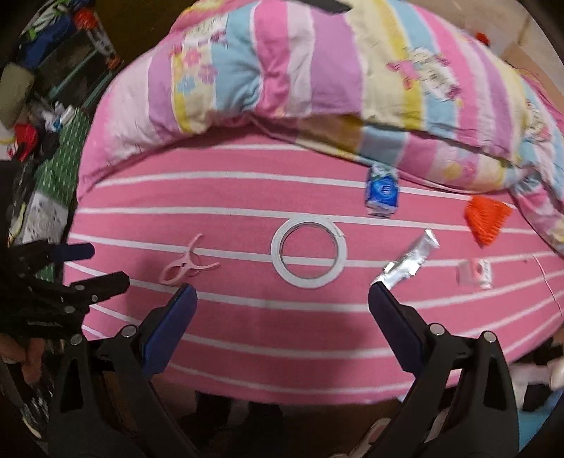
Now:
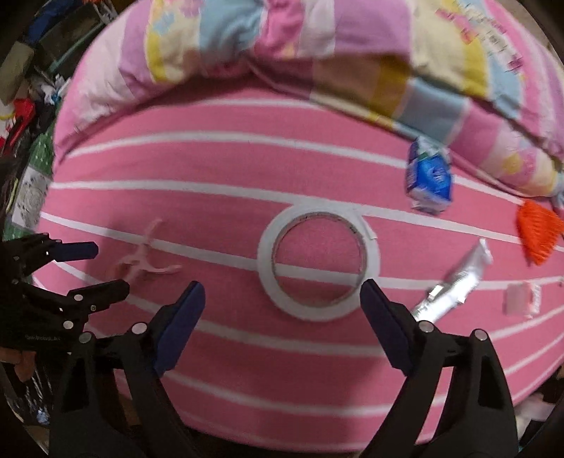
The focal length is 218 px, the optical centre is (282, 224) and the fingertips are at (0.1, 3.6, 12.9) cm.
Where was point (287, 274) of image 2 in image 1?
[290, 262]
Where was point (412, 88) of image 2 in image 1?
[364, 133]
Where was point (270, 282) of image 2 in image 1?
[281, 267]
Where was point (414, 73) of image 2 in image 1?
[366, 122]
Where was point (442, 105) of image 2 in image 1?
[387, 140]
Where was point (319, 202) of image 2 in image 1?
[306, 216]
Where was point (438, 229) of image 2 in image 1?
[389, 226]
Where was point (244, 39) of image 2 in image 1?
[247, 102]
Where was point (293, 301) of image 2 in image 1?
[296, 277]
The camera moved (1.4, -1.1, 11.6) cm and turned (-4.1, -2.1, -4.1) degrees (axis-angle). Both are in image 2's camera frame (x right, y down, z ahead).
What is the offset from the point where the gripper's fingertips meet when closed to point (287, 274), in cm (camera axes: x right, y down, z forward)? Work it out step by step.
Match in image 1: (290, 262)
Lens distortion: small
With the camera's turn undone = (290, 262) rotated by (4.1, 2.1, 4.1) degrees = (296, 247)
Shift in y = 247 − 274 = -27 px
Pixels from centre = 247 − 224 = 23 px
Depth = (focal length × move down − pixels from centre × move ahead) / shift = (218 × (-1.1) − 23 × 11.6) / (-27) = (-239.8 − 266.8) / (-27) = -506.6 / (-27) = 18.8 cm
Right of the camera = (x − centre x) × depth / focal length = (287 − 282) × 18.8 / 218 = 0.4 cm
Down from the camera = (y − centre y) × depth / focal length = (274 − 224) × 18.8 / 218 = 4.3 cm
Offset = (right, down, depth) − fingertips = (0.4, 4.3, 18.8) − (0.1, 3.6, 12.9) = (0.3, 0.7, 5.9) cm
Between the fingers? no
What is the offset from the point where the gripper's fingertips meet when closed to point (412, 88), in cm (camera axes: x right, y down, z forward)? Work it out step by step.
Match in image 1: (364, 133)
Lens distortion: too large to triangulate
Estimated depth ≈ 15.6 cm
Right of the camera ≈ 12.9 cm
Down from the camera ≈ -13.5 cm
Offset = (right, down, depth) − fingertips = (12.9, -13.5, 15.6) − (0.1, 3.6, 12.9) = (12.8, -17.1, 2.7) cm
Between the fingers? no
